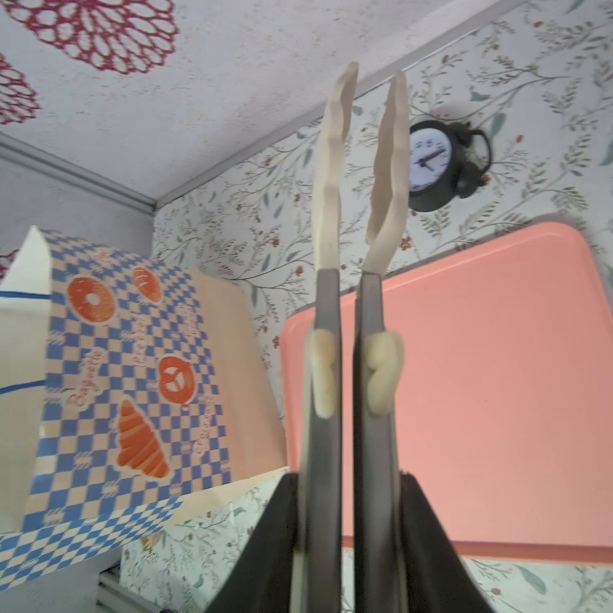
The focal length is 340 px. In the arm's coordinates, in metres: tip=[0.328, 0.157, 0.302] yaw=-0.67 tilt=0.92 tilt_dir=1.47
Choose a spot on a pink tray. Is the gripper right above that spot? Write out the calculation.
Pink tray: at (528, 445)
Spot straight below the gripper: (521, 426)
Error right in the image ≈ 0.003 m
Error up in the image ≈ -0.015 m
Image right, in the arm's axes = (cos(yaw), sin(yaw)) = (cos(-0.67), sin(-0.67)) = (0.784, -0.621)
Image up, in the arm's axes = (-sin(yaw), cos(yaw)) = (0.621, 0.784)
Move = error right × image right + error up × image up = 0.003 × (0.784, -0.621) + (-0.015) × (0.621, 0.784) = (-0.007, -0.014) m
New position = tip + move = (0.328, 0.157) + (-0.007, -0.014) = (0.321, 0.143) m
Distance to move = √((-0.007)² + (-0.014)²) = 0.016 m
Lined up (within 0.02 m)? 0.016 < 0.02, so yes
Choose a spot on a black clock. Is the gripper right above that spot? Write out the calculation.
Black clock: at (446, 177)
Spot straight below the gripper: (521, 426)
Error right in the image ≈ -0.038 m
Error up in the image ≈ 0.238 m
Image right, in the arm's axes = (cos(yaw), sin(yaw)) = (cos(-0.67), sin(-0.67)) = (0.784, -0.621)
Image up, in the arm's axes = (-sin(yaw), cos(yaw)) = (0.621, 0.784)
Move = error right × image right + error up × image up = -0.038 × (0.784, -0.621) + 0.238 × (0.621, 0.784) = (0.118, 0.210) m
New position = tip + move = (0.328, 0.157) + (0.118, 0.210) = (0.446, 0.367) m
Distance to move = √(0.118² + 0.210²) = 0.241 m
Lined up (within 0.02 m)? 0.241 ≥ 0.02, so no
